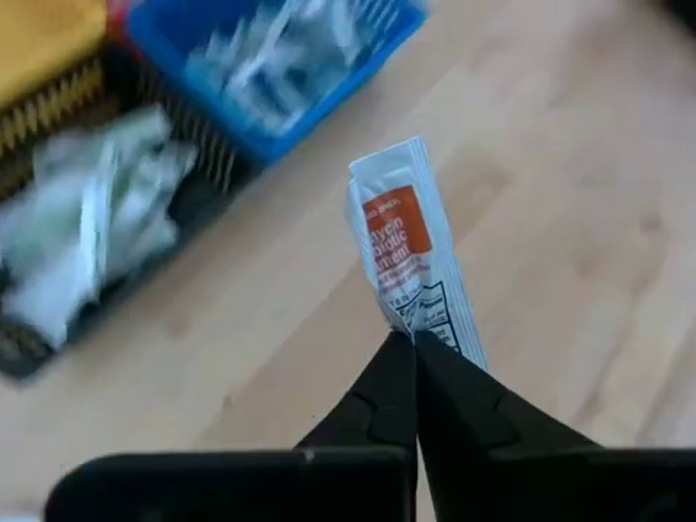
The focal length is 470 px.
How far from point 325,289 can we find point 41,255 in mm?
153

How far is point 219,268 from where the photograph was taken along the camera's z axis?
0.29m

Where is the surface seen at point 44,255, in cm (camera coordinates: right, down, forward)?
(-15.2, -0.2, 23.9)

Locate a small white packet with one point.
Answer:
[396,232]

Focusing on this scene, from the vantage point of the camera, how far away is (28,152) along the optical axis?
25.6cm

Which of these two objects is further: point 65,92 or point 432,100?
point 432,100

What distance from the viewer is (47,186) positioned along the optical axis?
262 mm

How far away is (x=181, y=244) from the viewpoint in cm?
26.7

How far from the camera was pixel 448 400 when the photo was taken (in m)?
0.07

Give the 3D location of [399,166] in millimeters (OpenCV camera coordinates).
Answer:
(12, -21, 106)

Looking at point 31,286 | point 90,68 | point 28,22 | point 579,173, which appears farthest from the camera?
point 579,173

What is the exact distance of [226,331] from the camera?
11.13 inches

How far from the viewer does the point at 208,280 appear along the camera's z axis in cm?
28.9

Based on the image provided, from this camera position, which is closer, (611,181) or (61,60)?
(61,60)

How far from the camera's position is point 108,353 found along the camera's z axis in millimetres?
264

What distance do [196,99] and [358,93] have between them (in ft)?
0.43

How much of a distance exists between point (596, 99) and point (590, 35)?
0.229 feet

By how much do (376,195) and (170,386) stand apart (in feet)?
0.70
